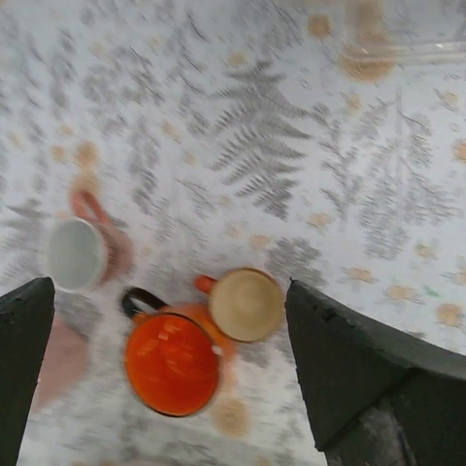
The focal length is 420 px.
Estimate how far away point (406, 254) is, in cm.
36.5
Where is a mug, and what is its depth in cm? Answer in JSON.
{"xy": [86, 245], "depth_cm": 38.2}
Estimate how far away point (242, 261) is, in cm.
41.4
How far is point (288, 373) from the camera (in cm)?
39.9
